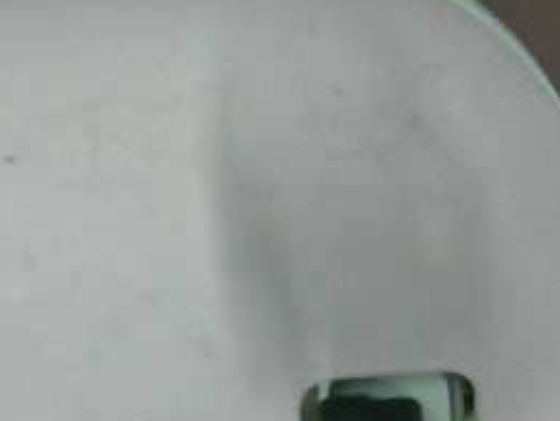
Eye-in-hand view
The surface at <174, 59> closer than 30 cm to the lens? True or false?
true
